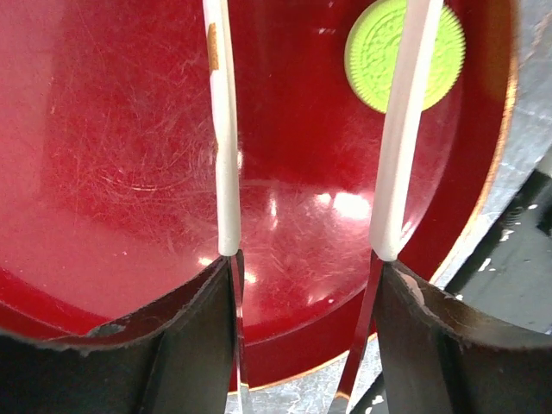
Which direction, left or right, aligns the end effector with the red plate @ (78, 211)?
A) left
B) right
A
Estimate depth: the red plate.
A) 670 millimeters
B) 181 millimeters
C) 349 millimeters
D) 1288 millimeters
B
